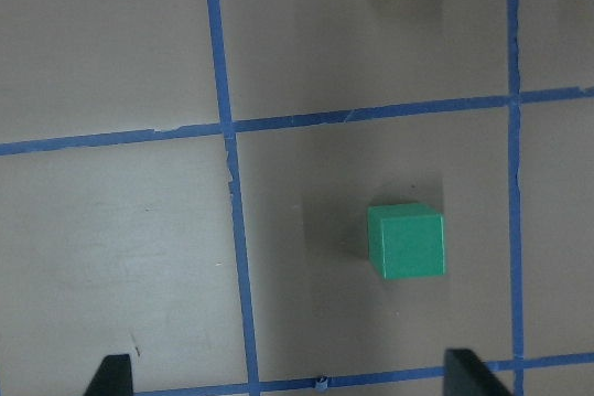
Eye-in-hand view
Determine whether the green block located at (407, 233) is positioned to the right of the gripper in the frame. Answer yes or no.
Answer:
yes
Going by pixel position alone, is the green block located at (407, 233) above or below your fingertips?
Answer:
In the picture, the green block located at (407, 233) is above the fingertips.
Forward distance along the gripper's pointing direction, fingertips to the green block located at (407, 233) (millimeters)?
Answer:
Around 237 mm forward.
